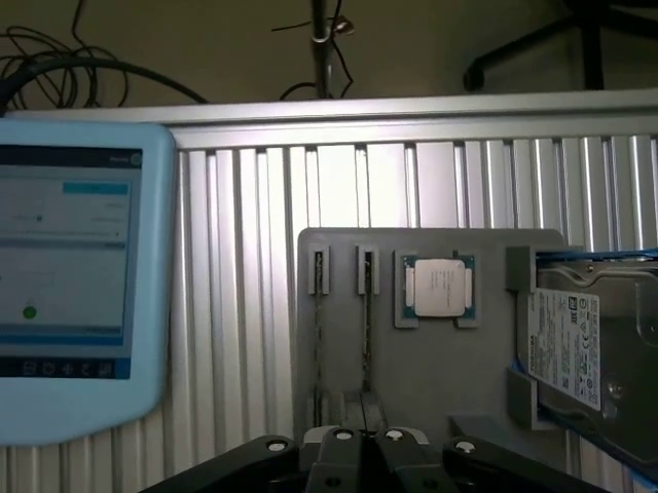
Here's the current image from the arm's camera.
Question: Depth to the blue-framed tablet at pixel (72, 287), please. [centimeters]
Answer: around 28.6 centimeters

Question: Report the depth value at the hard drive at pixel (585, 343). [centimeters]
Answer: around 22.5 centimeters

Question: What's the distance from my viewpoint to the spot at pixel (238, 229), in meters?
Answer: around 0.323 meters

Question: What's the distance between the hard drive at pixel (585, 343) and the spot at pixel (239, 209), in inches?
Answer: around 9.9 inches

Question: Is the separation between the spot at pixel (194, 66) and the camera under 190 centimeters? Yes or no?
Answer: yes

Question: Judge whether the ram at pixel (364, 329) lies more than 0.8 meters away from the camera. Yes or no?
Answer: no

